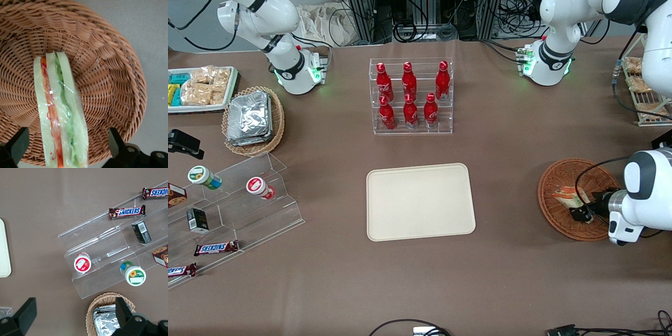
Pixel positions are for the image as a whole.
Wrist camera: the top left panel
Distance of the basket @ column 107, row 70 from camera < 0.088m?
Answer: no
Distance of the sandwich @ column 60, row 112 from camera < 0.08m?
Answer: no
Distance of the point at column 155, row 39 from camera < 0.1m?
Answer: no
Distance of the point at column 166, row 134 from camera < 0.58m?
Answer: yes
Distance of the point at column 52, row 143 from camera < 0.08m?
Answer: no
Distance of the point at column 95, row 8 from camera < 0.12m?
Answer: no
